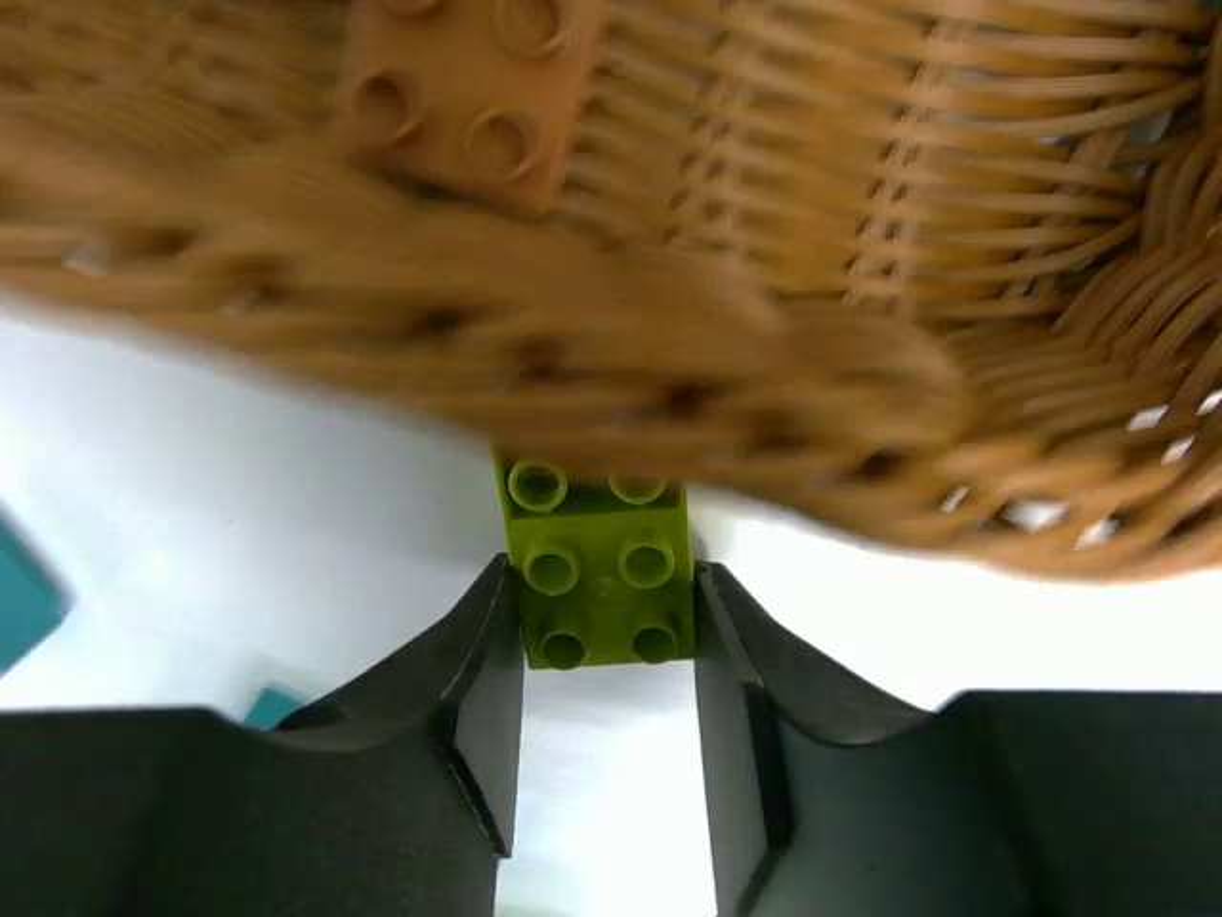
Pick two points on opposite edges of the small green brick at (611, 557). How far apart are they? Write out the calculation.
Actual size ≈ 3.1 cm
Edge pixels: (513, 564), (692, 552)
Size in the image = sqrt((692 - 513)^2 + (564 - 552)^2) = 179 px
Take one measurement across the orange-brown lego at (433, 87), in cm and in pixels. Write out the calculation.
Actual size ≈ 3.2 cm
Edge pixels: (342, 75), (578, 107)
Size in the image = sqrt((578 - 342)^2 + (107 - 75)^2) = 238 px
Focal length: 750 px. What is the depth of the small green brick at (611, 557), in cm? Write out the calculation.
Distance from the camera = focal length * actual size / size in the image = 750 * 3.1 / 179 = 13.0 cm
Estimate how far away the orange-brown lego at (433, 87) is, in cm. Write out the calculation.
Distance from the camera = focal length * actual size / size in the image = 750 * 3.2 / 238 = 10.1 cm
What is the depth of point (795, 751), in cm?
6.7
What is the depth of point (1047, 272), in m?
0.121
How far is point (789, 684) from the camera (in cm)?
8.5
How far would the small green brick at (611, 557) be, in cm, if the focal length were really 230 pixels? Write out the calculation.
Distance from the camera = focal length * actual size / size in the image = 230 * 3.1 / 179 = 4.0 cm
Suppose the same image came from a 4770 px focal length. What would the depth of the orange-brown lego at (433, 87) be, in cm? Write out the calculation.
Distance from the camera = focal length * actual size / size in the image = 4770 * 3.2 / 238 = 64.1 cm
